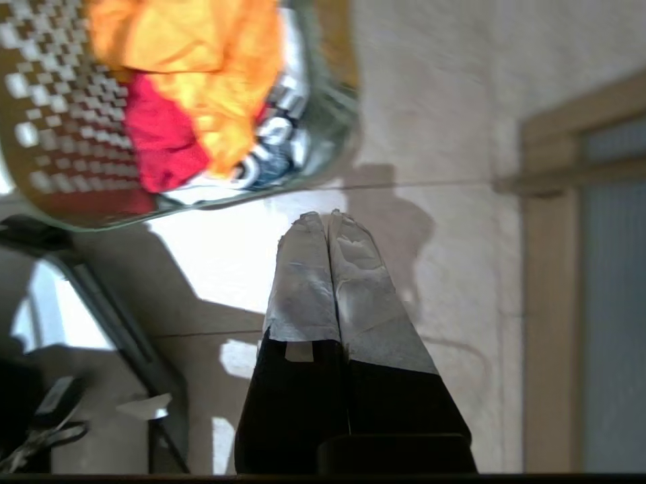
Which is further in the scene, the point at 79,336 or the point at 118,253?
the point at 118,253

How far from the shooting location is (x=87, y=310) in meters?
0.38

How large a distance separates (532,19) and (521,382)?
0.54 m

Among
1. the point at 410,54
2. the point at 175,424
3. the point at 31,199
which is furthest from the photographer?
the point at 410,54

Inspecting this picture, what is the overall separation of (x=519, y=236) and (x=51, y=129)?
24.69 inches

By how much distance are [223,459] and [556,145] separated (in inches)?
25.14

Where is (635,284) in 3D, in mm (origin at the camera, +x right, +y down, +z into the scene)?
(328, 45, 483)

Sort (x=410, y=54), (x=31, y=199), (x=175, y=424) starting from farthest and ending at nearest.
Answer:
(x=410, y=54)
(x=175, y=424)
(x=31, y=199)

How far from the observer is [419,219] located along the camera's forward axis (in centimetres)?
64.8

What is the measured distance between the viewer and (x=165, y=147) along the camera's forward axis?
1.703 feet

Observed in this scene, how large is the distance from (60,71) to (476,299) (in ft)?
2.01

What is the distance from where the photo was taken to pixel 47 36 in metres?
0.39

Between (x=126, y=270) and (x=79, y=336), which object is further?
(x=126, y=270)

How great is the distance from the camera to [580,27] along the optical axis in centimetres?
66.2

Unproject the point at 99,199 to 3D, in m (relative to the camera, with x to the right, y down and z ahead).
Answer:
(-0.219, -0.041, 0.410)

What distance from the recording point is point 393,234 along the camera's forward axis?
64.5 centimetres

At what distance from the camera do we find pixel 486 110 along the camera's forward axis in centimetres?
65.7

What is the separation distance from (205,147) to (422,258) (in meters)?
0.34

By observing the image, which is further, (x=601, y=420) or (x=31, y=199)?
(x=601, y=420)

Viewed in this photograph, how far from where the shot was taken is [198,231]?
62.5cm

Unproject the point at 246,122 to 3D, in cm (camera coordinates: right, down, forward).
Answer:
(-9.3, -14.3, 52.1)

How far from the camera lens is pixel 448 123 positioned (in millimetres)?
651

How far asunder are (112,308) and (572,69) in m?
0.70
